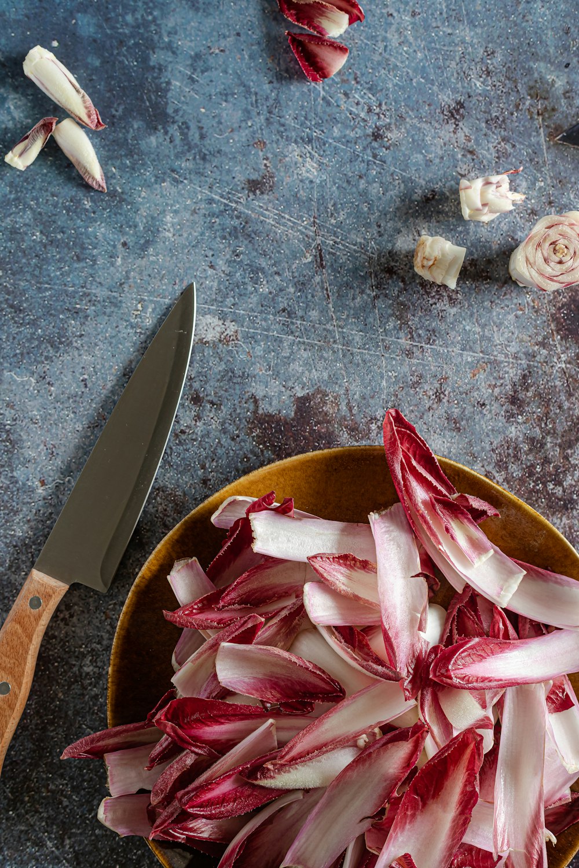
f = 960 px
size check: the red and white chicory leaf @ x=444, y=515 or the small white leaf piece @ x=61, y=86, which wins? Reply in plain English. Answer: In the comparison of the red and white chicory leaf @ x=444, y=515 and the small white leaf piece @ x=61, y=86, the larger is the red and white chicory leaf.
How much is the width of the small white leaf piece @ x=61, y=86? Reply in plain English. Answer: Measured across, the small white leaf piece @ x=61, y=86 comes to 1.6 centimeters.
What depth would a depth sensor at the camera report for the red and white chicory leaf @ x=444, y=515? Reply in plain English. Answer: The image puts the red and white chicory leaf @ x=444, y=515 at a depth of 44.1 centimeters.
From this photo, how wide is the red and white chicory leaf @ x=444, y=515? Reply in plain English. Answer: Measured across, the red and white chicory leaf @ x=444, y=515 comes to 2.8 centimeters.
